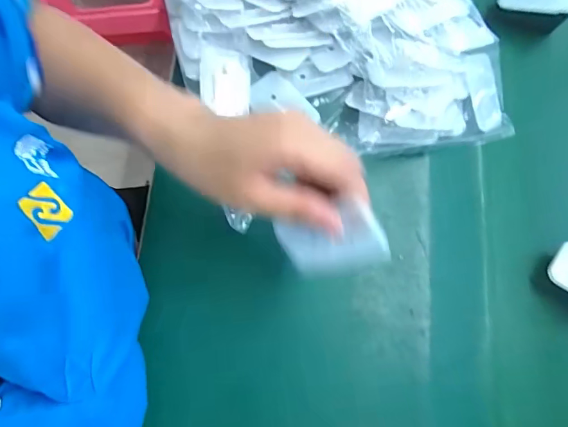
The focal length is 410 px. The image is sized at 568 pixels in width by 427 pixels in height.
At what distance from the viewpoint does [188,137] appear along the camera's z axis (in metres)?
0.24

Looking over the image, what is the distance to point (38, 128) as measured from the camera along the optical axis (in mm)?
219

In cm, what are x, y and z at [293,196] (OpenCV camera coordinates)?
(0.6, -1.0, 22.9)

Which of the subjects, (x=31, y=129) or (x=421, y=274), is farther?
(x=421, y=274)

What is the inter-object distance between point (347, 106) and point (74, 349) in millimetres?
288

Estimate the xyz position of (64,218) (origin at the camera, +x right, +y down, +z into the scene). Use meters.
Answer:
(-0.116, 0.003, 0.216)

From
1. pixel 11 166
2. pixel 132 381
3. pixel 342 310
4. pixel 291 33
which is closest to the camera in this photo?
pixel 11 166

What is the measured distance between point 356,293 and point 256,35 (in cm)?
25.0

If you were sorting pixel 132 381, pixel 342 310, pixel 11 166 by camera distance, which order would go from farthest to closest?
pixel 342 310
pixel 132 381
pixel 11 166

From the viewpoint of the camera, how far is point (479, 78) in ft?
1.19

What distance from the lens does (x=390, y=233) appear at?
14.01 inches

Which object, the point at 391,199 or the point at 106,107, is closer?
the point at 106,107

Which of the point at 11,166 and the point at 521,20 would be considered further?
the point at 521,20

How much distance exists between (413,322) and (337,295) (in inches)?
2.65

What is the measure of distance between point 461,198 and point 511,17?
195 millimetres

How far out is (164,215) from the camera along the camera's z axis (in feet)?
1.15

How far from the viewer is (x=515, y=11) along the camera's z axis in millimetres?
403

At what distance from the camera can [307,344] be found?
1.096 ft

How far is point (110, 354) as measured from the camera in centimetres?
23.9

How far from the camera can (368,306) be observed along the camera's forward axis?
34.1 centimetres

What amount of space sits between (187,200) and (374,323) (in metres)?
0.19

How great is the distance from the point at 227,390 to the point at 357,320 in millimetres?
118

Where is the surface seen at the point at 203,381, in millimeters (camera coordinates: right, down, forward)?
(-64, 133, 324)
